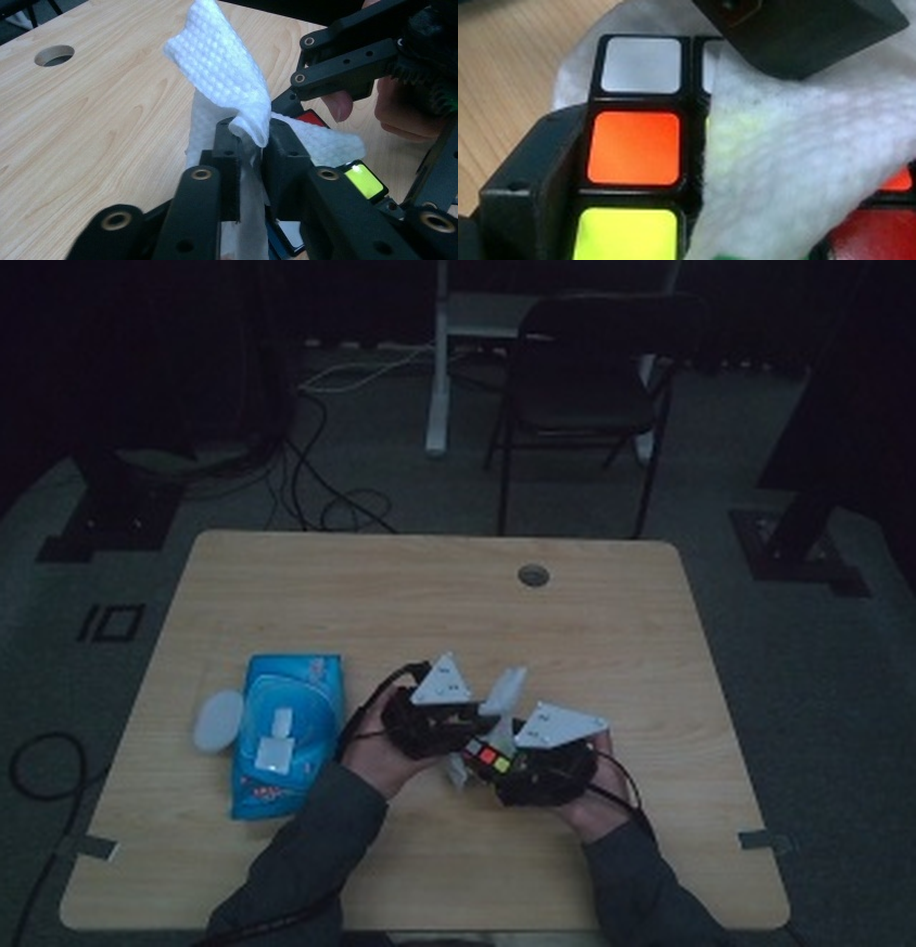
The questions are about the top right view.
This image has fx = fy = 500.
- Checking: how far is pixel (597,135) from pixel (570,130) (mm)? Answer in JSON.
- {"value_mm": 5}
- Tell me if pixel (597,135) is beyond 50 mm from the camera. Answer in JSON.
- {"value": true}
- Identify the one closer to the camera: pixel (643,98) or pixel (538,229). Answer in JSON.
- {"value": "pixel (538,229)"}
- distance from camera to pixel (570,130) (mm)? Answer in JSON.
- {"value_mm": 85}
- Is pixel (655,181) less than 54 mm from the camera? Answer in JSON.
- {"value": false}
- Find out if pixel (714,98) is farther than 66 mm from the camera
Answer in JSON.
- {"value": true}
